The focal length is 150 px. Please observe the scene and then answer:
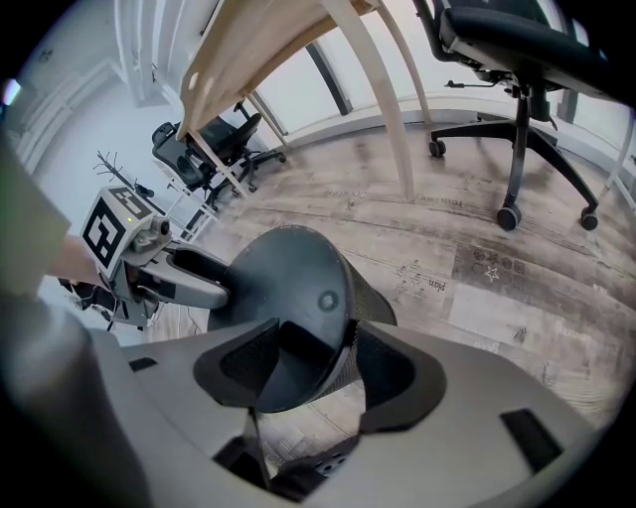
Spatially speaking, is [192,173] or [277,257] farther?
[192,173]

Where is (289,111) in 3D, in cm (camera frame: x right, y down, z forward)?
(-32.9, -148.3, 125.1)

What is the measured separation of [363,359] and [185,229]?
8.038ft

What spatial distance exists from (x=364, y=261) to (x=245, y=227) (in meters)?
0.76

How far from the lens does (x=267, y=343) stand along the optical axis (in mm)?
74

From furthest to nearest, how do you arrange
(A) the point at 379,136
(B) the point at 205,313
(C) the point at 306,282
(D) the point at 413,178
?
1. (A) the point at 379,136
2. (B) the point at 205,313
3. (D) the point at 413,178
4. (C) the point at 306,282

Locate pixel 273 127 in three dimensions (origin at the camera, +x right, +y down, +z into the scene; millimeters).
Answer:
(-438, -1156, 1149)

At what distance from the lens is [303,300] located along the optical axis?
0.339 feet

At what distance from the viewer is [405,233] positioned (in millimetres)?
377

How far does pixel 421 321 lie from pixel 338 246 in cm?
30.1

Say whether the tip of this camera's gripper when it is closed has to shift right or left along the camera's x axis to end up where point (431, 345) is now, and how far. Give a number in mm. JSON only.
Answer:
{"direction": "right", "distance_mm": 56}

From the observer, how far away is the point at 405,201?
0.42 m

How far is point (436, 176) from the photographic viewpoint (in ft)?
1.35

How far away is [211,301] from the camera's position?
138mm

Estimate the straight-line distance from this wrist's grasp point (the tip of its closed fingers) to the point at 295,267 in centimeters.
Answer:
4.2

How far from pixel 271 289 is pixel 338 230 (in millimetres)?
404

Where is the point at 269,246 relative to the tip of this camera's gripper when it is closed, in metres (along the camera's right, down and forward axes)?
(-0.040, -0.057, 0.029)

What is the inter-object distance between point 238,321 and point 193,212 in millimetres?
2648

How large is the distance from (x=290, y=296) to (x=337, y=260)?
0.143ft

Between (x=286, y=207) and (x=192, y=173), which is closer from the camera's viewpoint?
(x=286, y=207)

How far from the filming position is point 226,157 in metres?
1.02

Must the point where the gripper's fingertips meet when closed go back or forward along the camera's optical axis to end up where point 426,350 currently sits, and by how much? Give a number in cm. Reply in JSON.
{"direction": "back", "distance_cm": 5.9}

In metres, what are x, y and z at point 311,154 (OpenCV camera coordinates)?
(-0.066, -0.710, 1.001)

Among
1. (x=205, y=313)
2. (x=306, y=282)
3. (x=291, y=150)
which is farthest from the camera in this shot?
(x=291, y=150)

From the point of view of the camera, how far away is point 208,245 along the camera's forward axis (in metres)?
1.10

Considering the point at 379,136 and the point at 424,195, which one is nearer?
the point at 424,195

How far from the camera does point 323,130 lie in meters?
1.03
